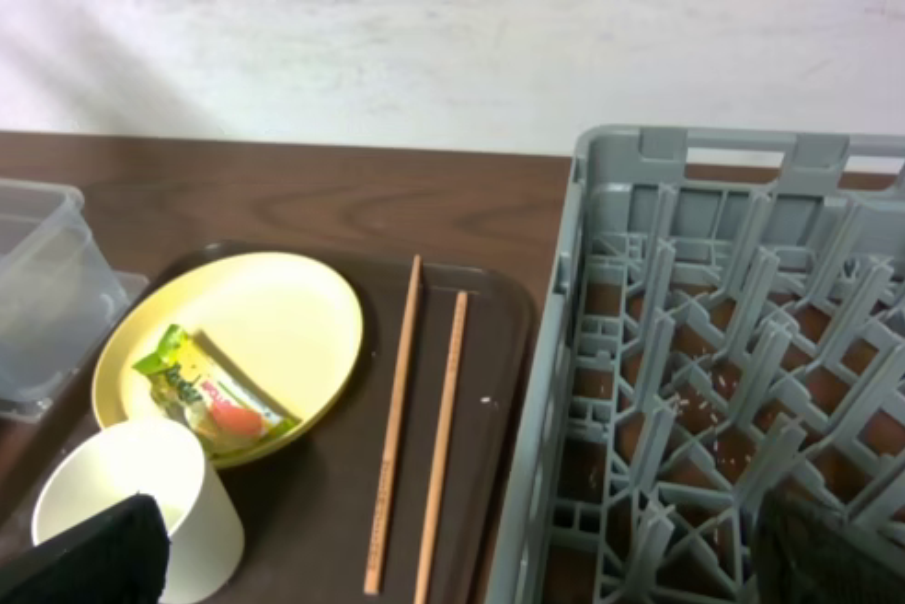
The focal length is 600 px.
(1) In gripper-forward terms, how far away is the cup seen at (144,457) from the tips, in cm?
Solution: 17 cm
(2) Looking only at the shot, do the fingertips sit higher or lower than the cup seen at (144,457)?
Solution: lower
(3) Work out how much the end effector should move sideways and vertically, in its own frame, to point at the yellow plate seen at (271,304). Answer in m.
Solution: 0.14 m left, then 0.10 m down
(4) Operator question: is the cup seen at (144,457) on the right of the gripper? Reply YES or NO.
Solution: NO
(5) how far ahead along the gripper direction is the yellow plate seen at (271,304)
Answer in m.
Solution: 0.34 m
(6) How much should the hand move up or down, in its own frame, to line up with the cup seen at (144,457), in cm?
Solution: 11 cm down
